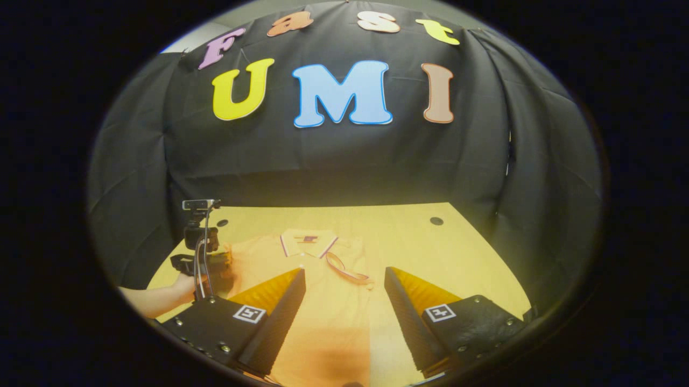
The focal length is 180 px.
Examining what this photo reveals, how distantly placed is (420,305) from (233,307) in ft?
0.36

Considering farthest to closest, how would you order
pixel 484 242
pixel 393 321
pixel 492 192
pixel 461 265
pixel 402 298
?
pixel 492 192
pixel 484 242
pixel 461 265
pixel 393 321
pixel 402 298

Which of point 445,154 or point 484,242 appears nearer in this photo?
point 484,242

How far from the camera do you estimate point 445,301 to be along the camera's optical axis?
7.5 centimetres

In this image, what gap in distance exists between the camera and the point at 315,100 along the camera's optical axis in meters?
0.51

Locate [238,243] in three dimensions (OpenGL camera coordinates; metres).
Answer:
(-0.340, -0.163, -0.457)

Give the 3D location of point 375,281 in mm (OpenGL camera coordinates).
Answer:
(71, -219, -352)

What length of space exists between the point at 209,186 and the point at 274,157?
15.54 inches

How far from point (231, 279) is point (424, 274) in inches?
19.21

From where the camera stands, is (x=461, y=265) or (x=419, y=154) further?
(x=419, y=154)

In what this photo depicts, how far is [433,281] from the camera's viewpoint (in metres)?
0.33

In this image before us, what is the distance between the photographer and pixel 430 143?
0.56 metres

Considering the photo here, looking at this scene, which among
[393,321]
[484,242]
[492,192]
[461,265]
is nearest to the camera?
[393,321]

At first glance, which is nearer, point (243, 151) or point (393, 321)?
point (393, 321)

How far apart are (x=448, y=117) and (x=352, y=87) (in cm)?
38.3

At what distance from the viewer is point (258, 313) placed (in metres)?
0.06

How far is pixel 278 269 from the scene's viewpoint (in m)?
0.38

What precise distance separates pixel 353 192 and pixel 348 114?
33.1cm

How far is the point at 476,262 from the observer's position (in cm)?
34.7

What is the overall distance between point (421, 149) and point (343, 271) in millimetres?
537

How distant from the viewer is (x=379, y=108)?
0.52 meters

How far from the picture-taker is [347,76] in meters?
0.47

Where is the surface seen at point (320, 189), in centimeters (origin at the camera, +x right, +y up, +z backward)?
(-9.1, 3.8, -65.0)
